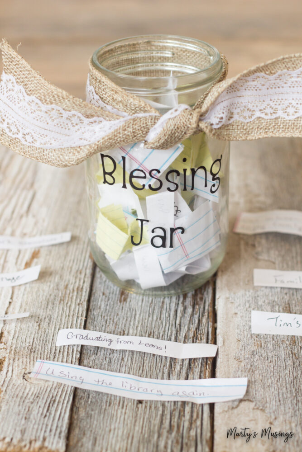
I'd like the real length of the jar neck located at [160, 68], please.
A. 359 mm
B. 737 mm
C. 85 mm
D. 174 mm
C
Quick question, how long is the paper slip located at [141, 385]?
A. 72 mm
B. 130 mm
B
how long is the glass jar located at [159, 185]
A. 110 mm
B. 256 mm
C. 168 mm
C
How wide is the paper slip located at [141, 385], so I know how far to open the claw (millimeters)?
13 mm
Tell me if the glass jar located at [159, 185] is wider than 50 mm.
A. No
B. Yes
B
